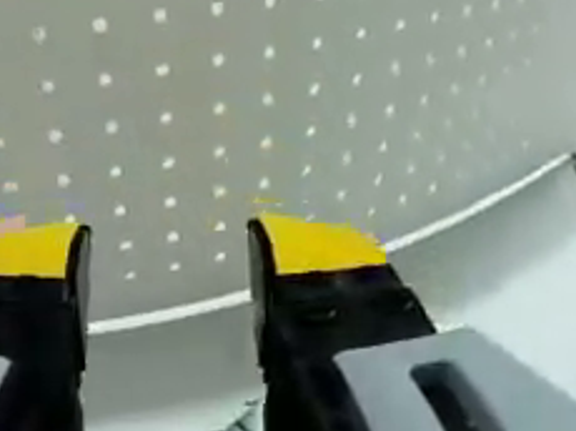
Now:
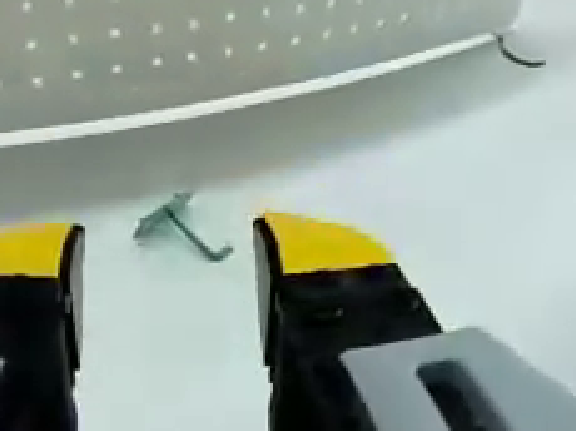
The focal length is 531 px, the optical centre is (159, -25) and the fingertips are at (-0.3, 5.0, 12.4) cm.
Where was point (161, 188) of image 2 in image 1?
[227, 393]
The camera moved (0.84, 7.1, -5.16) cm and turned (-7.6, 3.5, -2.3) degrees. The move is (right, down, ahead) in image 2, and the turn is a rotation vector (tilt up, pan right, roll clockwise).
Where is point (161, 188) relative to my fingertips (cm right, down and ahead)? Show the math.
Same point in image 1: (227, 393)
Lens distortion: too large to triangulate
Depth: about 30.0 cm
Right of the camera: about 0.1 cm
Down from the camera: about 12.8 cm
Offset = (right, down, depth) - fingertips = (0.1, 12.8, 30.0) - (-0.3, 5.0, 12.4) = (0.4, 7.8, 17.6) cm
Between the fingers? no
